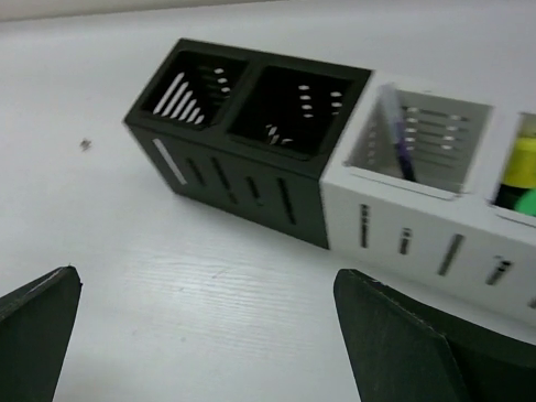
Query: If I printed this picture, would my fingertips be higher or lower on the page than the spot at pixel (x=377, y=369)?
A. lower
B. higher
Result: B
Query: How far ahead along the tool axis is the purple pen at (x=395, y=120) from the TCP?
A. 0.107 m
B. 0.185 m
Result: B
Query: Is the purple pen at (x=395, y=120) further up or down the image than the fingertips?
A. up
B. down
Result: A
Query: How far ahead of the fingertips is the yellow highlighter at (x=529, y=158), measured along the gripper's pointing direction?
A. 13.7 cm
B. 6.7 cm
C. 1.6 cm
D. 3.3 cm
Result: A
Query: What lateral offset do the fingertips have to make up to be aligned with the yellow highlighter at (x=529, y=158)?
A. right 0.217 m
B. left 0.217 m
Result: A
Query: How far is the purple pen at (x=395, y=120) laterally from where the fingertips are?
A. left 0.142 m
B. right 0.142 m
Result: B
